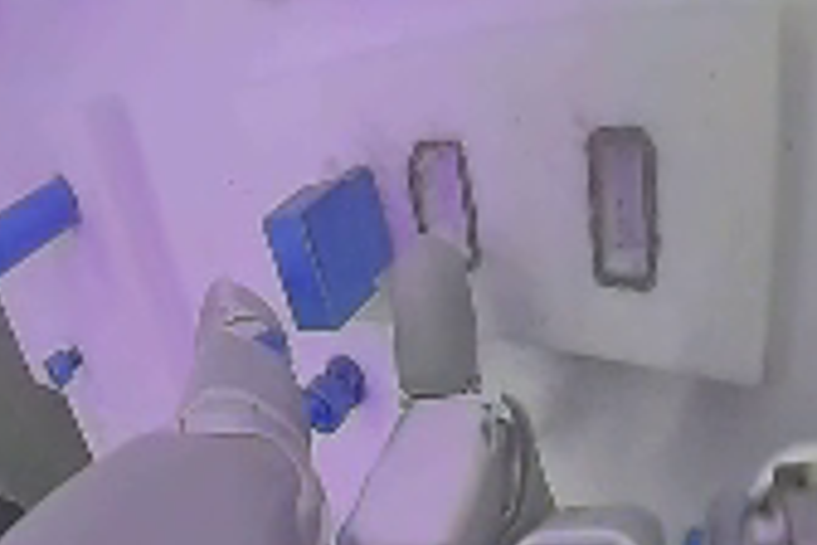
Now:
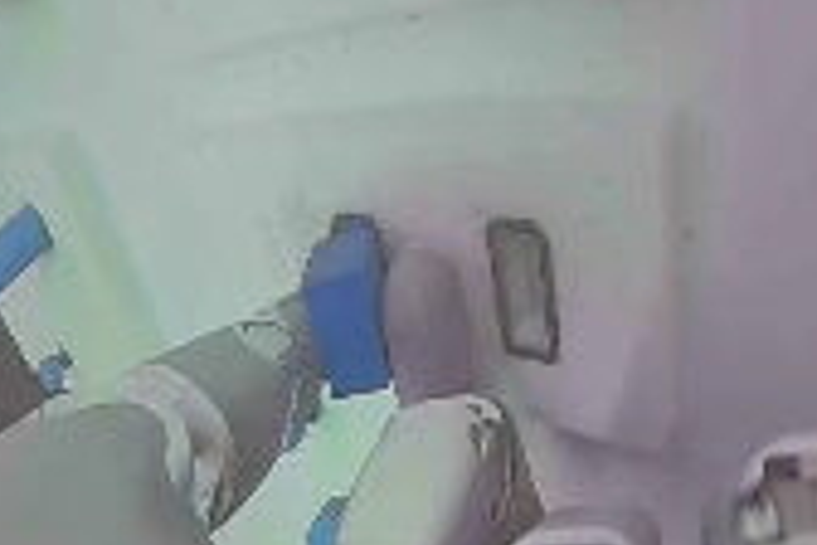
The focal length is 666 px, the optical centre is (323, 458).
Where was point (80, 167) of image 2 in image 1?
[120, 133]
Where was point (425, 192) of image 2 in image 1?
[521, 107]
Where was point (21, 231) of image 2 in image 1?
[43, 204]
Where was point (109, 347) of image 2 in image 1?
[126, 338]
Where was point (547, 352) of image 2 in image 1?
[642, 278]
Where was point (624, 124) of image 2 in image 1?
[736, 22]
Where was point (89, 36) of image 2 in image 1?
out of view
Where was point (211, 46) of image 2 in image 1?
out of view
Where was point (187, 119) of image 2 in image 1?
[253, 61]
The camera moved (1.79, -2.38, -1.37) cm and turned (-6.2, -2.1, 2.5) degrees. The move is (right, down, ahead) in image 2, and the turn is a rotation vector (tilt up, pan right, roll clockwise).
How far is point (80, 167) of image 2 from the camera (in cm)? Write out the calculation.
Same point in image 1: (120, 133)
Lens distortion: too large to triangulate
Estimated depth ~ 19.8 cm
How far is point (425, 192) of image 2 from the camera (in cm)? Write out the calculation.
Same point in image 1: (521, 107)
Lens distortion: too large to triangulate
Estimated depth ~ 11.3 cm
